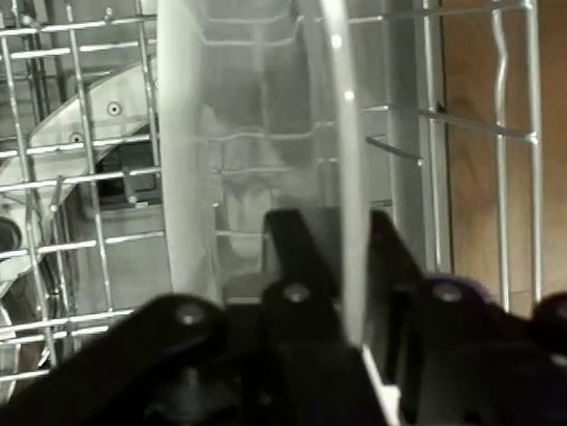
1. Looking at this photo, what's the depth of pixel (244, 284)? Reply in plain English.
The range from the camera to pixel (244, 284) is 233 millimetres.
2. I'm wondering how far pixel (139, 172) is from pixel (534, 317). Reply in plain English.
Pixel (534, 317) and pixel (139, 172) sit about 360 millimetres from each other.
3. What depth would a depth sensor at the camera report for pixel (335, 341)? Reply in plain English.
The estimated depth of pixel (335, 341) from the camera is 110 millimetres.
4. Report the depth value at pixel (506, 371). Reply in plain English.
Pixel (506, 371) has a depth from the camera of 104 millimetres.
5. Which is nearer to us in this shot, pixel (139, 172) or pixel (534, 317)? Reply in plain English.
Between pixel (139, 172) and pixel (534, 317), the lens is nearest to pixel (534, 317).
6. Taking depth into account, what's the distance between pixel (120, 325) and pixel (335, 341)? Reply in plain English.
Taking depth into account, pixel (120, 325) and pixel (335, 341) are 33 millimetres apart.
